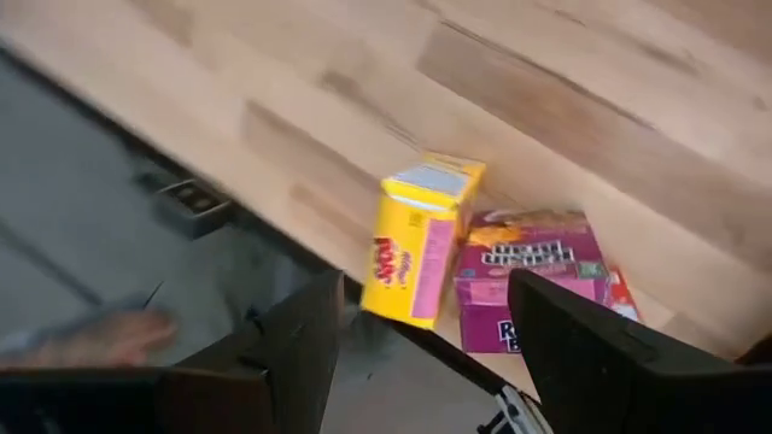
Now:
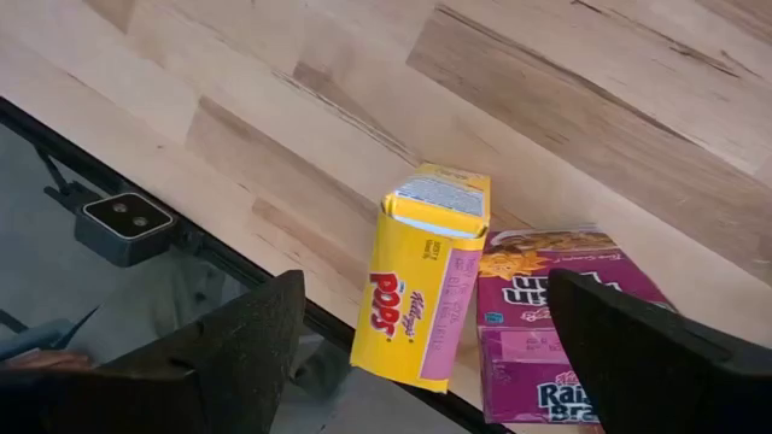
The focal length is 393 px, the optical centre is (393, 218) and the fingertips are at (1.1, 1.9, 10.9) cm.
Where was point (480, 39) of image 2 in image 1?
[477, 47]
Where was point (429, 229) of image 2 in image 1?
[413, 204]
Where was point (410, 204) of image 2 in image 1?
[401, 185]
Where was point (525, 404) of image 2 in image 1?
[489, 337]
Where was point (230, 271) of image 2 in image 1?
[273, 242]
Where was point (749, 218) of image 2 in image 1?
[715, 200]
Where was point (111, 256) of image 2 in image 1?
[180, 231]
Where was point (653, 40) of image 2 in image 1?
[624, 43]
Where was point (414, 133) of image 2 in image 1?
[422, 127]
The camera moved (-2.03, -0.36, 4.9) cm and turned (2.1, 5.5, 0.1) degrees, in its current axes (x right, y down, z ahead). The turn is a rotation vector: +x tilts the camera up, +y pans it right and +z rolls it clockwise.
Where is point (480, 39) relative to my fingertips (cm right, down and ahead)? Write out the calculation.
Same point in image 1: (477, 47)
Lens distortion: small
Corrected for the turn = (477, 47) rotated by (-2.1, -5.5, -0.1) degrees = (437, 66)
Parallax in x = 437 - 480 = -43 px
Pixels from centre = 437 - 393 = 44 px
Depth = (focal length · move right - pixels from centre · move ahead) / parallax = (393 · (-2.03) - 44 · 4.9) / (-43) = (-797.79 - 215.6) / (-43) = -1013.39 / (-43) = 23.6 cm
Right of the camera = (x - centre x) · depth / focal length = (480 - 393) · 23.6 / 393 = 5.2 cm
Down from the camera = (y - centre y) · depth / focal length = (39 - 218) · 23.6 / 393 = -10.7 cm
Offset = (right, down, depth) - fingertips = (5.2, -10.7, 23.6) - (1.1, 1.9, 10.9) = (4.1, -12.6, 12.7) cm
Between the fingers? no
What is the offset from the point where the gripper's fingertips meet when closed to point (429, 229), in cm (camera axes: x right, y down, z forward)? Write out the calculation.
Same point in image 1: (413, 204)
Lens distortion: small
Corrected for the turn = (413, 204) rotated by (-2.1, -5.5, -0.1) degrees = (375, 218)
Parallax in x = 375 - 429 = -54 px
Pixels from centre = 375 - 393 = -18 px
Depth = (focal length · move right - pixels from centre · move ahead) / parallax = (393 · (-2.03) - (-18) · 4.9) / (-54) = (-797.79 - (-88.2)) / (-54) = -709.59 / (-54) = 13.1 cm
Right of the camera = (x - centre x) · depth / focal length = (429 - 393) · 13.1 / 393 = 1.2 cm
Down from the camera = (y - centre y) · depth / focal length = (229 - 218) · 13.1 / 393 = 0.4 cm
Offset = (right, down, depth) - fingertips = (1.2, 0.4, 13.1) - (1.1, 1.9, 10.9) = (0.1, -1.5, 2.2) cm
Between the fingers? no
